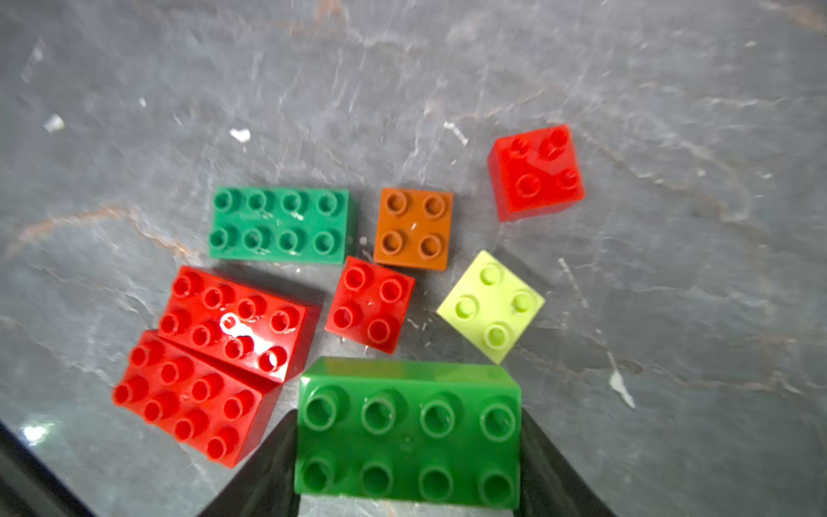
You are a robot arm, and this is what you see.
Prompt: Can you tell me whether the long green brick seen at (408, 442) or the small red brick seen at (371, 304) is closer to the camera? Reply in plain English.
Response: The nearer one is the long green brick.

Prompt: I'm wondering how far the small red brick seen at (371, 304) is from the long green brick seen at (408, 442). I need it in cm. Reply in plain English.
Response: The distance is about 5.5 centimeters.

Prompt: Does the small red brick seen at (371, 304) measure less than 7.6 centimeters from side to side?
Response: Yes

